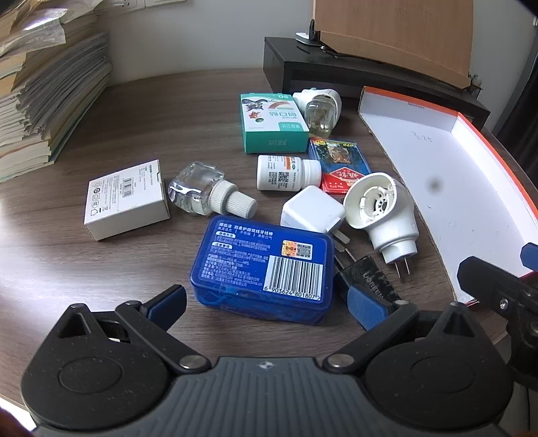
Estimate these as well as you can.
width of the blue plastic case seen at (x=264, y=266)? 0.088 metres.
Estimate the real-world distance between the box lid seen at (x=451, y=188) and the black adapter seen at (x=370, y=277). 0.221 metres.
